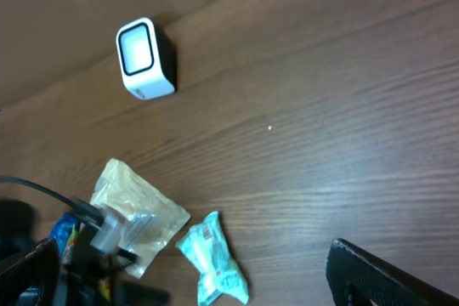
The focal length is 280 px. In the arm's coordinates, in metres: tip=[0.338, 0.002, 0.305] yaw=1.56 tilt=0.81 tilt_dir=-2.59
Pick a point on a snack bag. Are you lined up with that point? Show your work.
Snack bag: pixel (203, 246)
Spot straight below the gripper: (309, 226)
Error right in the image ≈ -0.143 m
Error up in the image ≈ -0.032 m
Image right, in the arm's axes = (cos(yaw), sin(yaw)) = (cos(1.56), sin(1.56)) = (0.011, 1.000)
Image up, in the arm's axes = (-sin(yaw), cos(yaw)) = (-1.000, 0.011)
Move = error right * image right + error up * image up = -0.143 * (0.011, 1.000) + (-0.032) * (-1.000, 0.011) = (0.030, -0.143) m
New position = tip + move = (0.338, 0.002) + (0.030, -0.143) = (0.368, -0.141) m
Length of the move = sqrt(0.030^2 + (-0.143)^2) = 0.146 m
Lined up (within 0.02 m)? 0.146 >= 0.02, so no
